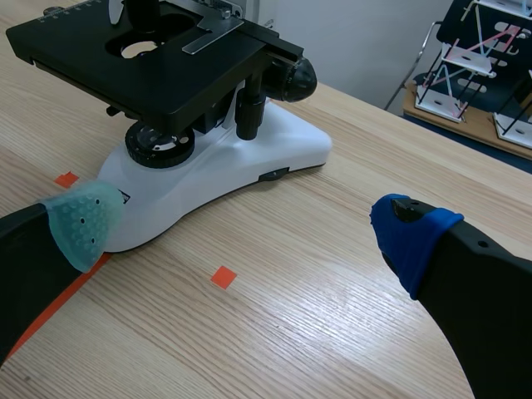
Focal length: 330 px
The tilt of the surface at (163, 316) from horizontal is 0°.
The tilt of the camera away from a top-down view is 38°.
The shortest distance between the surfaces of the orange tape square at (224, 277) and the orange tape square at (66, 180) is 197 mm.
